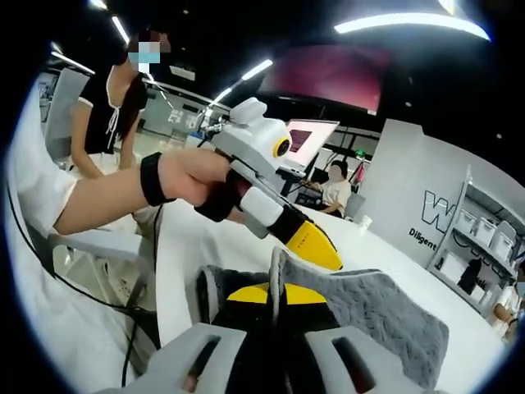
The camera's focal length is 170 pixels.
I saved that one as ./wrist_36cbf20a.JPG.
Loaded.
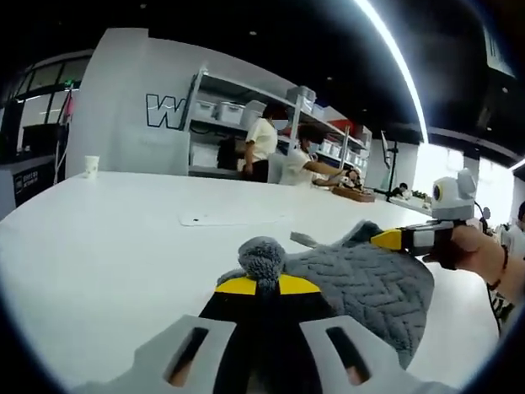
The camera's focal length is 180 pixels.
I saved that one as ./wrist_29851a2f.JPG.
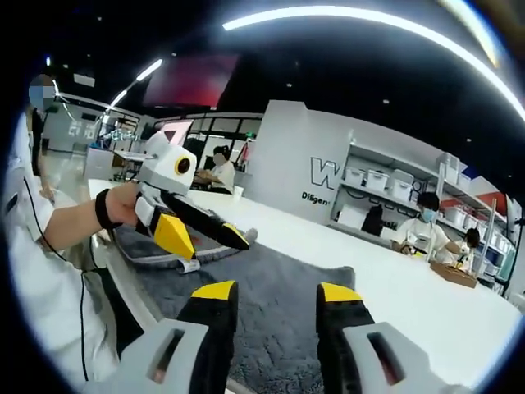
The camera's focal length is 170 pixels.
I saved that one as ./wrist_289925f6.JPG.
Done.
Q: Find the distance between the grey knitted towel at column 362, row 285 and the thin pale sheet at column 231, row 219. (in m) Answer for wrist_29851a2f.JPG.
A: I'd say 0.30 metres.
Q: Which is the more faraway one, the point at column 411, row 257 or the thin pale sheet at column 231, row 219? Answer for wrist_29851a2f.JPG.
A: It would be the thin pale sheet at column 231, row 219.
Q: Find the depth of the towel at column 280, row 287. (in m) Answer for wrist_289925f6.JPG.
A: I'd estimate 0.26 metres.
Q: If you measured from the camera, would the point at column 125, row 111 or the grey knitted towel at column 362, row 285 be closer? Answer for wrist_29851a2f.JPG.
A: The grey knitted towel at column 362, row 285 is closest.
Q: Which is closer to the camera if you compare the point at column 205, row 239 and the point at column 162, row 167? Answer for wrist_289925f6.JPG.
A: The point at column 162, row 167 is the nearer one.
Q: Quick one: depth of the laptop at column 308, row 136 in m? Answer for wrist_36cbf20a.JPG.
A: Approximately 0.65 metres.
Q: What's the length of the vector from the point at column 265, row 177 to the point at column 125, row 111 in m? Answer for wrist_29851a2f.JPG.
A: roughly 2.05 metres
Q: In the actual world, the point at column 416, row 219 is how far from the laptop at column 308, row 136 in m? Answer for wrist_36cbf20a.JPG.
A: It comes to 2.43 metres.
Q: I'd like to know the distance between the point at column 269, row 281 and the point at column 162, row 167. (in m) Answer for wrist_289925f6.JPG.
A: They're about 0.24 metres apart.
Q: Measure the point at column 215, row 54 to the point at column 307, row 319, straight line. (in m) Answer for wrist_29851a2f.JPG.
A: My estimate is 3.13 metres.
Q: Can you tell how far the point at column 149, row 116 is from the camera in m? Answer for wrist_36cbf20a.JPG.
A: It's roughly 4.28 metres from the lens.
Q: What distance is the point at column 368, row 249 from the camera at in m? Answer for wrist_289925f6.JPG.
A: Close to 0.78 metres.
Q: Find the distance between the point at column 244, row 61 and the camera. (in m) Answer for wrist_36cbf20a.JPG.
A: About 2.84 metres from the camera.
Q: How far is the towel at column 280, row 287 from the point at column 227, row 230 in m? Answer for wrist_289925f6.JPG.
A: Approximately 0.13 metres.
